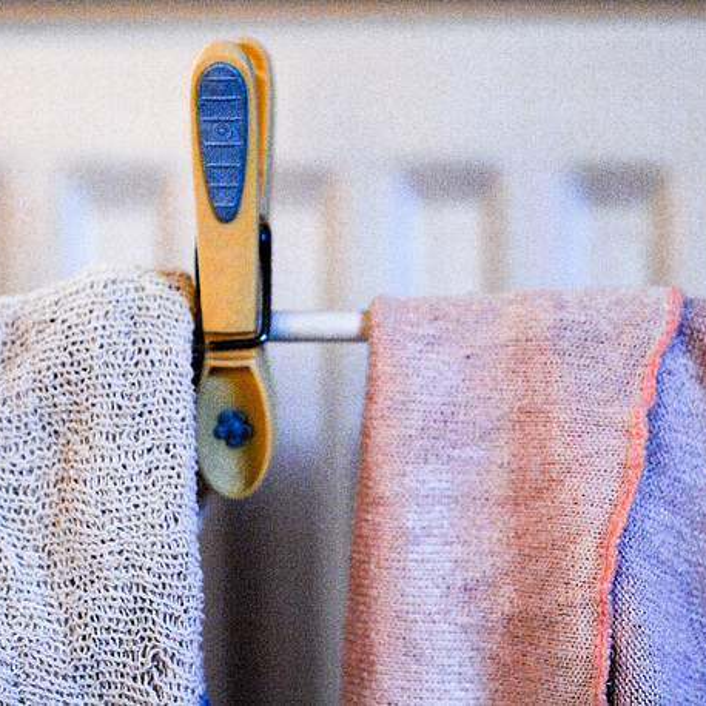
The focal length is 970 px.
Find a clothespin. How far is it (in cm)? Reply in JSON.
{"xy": [231, 262], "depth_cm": 16.9}
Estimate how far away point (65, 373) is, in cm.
17.2
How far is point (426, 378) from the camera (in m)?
0.176
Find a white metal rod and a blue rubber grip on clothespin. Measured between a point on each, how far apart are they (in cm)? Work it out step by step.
White metal rod: pixel (319, 326), depth ≈ 18.1 cm
Blue rubber grip on clothespin: pixel (222, 136), depth ≈ 16.5 cm
Offset across the image ≈ 3.6 cm
Depth offset = 18.1 − 16.5 = 1.6 cm
Distance = √(offset across the image² + depth offset²) = √(3.6² + 1.6²) = 3.9 cm
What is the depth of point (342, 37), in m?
0.246
